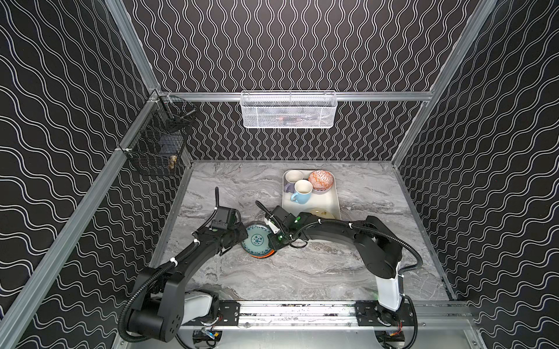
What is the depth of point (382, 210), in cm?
103.2
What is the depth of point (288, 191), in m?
1.065
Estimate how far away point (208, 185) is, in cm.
112.7
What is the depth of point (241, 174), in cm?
117.2
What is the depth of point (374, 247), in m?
0.499
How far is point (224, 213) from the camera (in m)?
0.706
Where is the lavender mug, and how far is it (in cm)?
(289, 188), 105.7 cm
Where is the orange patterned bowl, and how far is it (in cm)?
(320, 180), 108.6 cm
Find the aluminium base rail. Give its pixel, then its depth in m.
(270, 316), 0.765 m
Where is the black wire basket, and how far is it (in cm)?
(154, 147), 94.8 cm
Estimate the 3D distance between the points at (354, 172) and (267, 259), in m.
0.657
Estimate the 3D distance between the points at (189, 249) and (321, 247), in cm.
55.8
